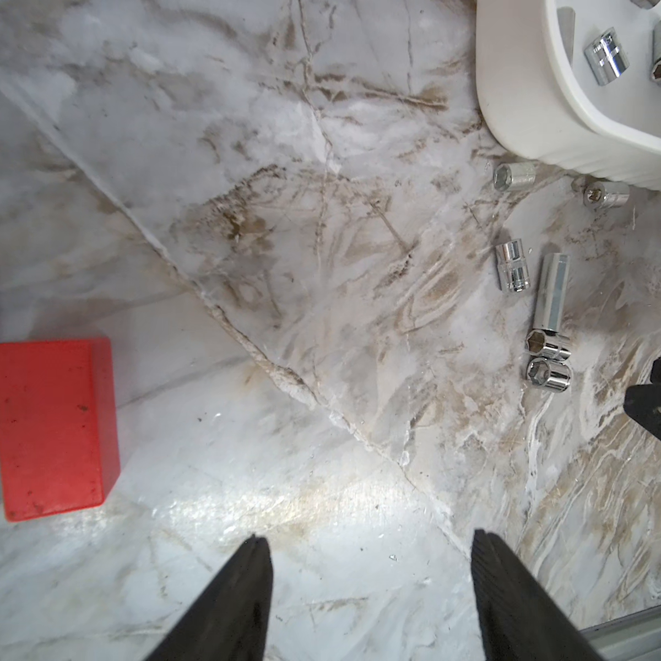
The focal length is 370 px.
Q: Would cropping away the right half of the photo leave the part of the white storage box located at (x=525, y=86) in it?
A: No
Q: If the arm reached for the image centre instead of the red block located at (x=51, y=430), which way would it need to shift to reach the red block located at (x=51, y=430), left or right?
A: Left
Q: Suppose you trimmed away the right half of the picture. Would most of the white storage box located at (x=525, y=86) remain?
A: No
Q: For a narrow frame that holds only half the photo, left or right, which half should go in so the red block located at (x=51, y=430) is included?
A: Left
